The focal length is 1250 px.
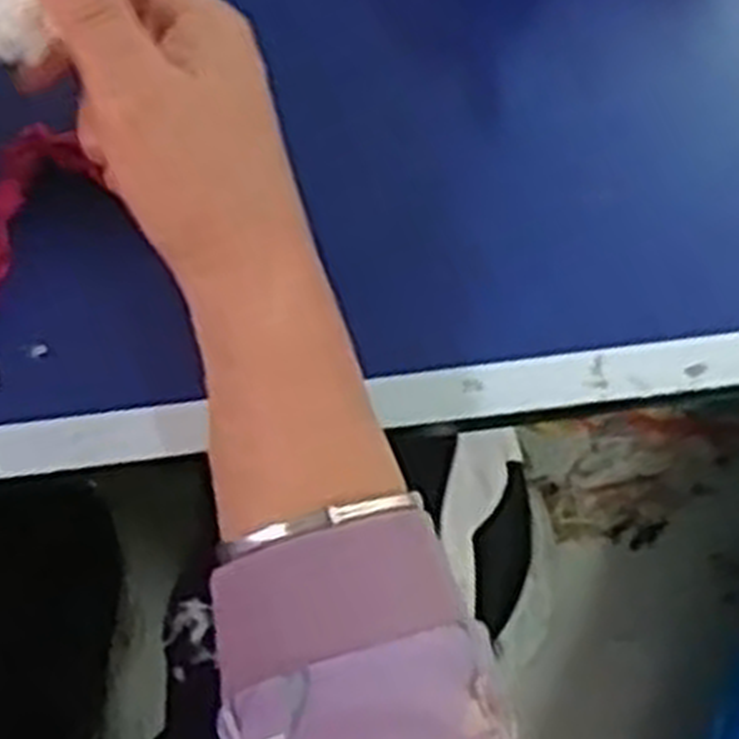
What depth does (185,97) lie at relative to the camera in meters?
0.379

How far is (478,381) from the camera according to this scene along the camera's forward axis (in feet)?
1.449

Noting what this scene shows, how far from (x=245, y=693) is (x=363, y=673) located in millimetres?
42

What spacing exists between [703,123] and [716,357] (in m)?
0.115

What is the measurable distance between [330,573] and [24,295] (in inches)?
6.23

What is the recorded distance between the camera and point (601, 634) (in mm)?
943

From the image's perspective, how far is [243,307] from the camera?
1.261ft

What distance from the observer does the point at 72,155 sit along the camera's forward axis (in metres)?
0.461

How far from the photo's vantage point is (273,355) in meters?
0.388

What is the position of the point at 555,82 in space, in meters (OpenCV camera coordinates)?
(0.079, -0.122, 0.524)

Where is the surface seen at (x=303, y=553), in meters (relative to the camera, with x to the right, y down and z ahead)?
(-0.020, 0.056, 0.381)

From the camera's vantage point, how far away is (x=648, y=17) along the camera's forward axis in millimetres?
515

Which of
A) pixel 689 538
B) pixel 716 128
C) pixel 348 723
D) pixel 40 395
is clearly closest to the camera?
pixel 348 723

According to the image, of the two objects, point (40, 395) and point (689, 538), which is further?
point (689, 538)

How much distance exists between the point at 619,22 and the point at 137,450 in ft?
0.876

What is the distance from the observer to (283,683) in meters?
0.374

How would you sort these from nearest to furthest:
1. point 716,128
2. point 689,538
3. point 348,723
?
point 348,723
point 716,128
point 689,538

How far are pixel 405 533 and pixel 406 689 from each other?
0.157 ft

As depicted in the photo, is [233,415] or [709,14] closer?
[233,415]

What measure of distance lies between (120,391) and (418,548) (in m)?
0.123

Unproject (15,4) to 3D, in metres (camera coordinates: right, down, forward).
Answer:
(-0.110, -0.113, 0.383)

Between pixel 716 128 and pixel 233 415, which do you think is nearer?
pixel 233 415

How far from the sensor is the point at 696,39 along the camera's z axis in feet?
1.679
